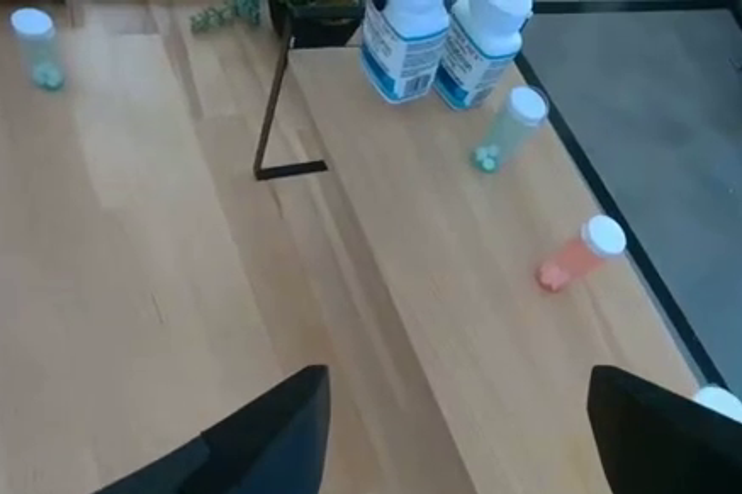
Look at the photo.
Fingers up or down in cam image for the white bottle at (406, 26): up
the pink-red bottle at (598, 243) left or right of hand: right
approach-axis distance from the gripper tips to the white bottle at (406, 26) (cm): 26
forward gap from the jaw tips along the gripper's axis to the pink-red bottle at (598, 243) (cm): 22
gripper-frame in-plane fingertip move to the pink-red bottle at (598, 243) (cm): 11 right, 3 down
